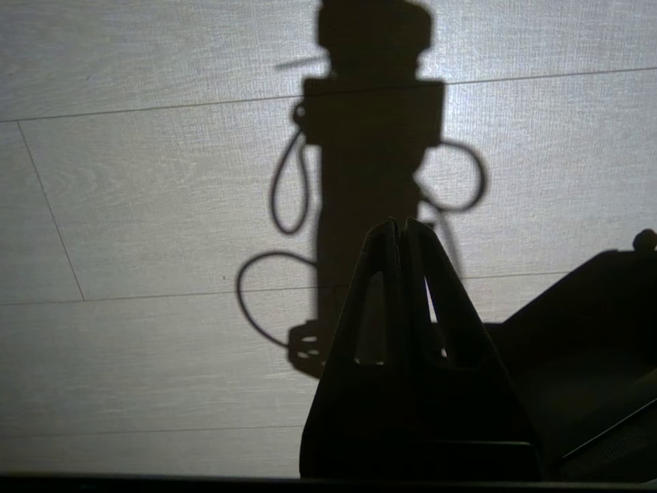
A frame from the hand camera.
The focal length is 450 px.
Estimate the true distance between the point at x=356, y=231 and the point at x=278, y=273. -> Close to 4 inches.
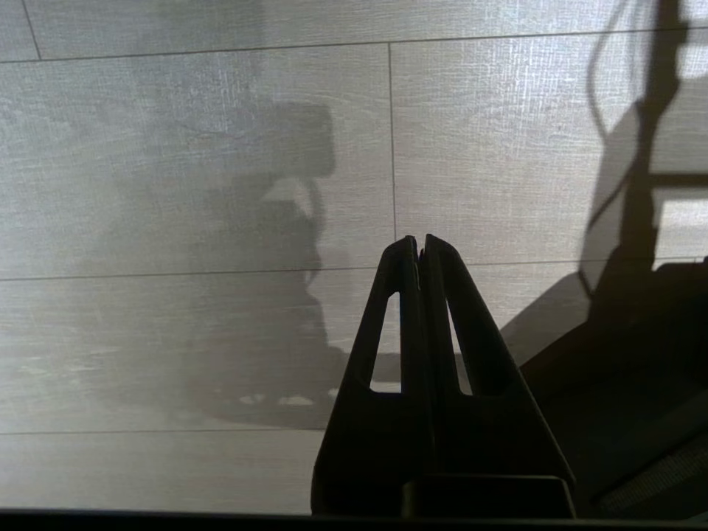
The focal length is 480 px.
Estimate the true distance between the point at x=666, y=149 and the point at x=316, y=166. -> Close to 12 inches.
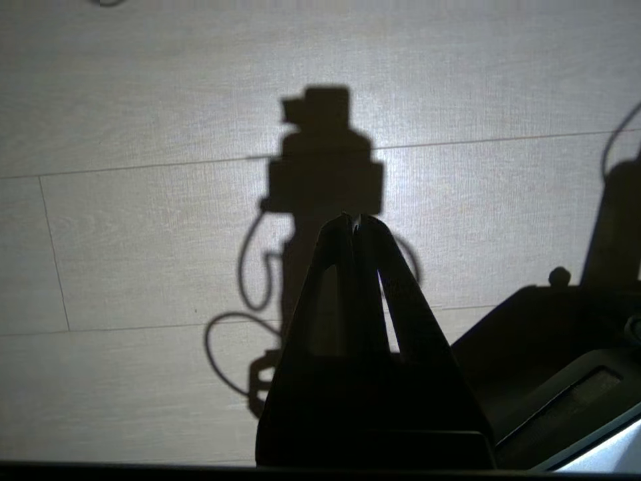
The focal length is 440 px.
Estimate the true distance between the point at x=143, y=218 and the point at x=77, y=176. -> Close to 4 inches.
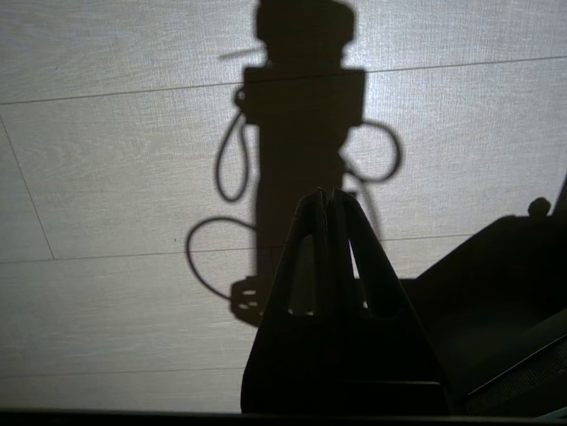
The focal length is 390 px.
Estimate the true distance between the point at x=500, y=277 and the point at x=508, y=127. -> Close to 8 inches.
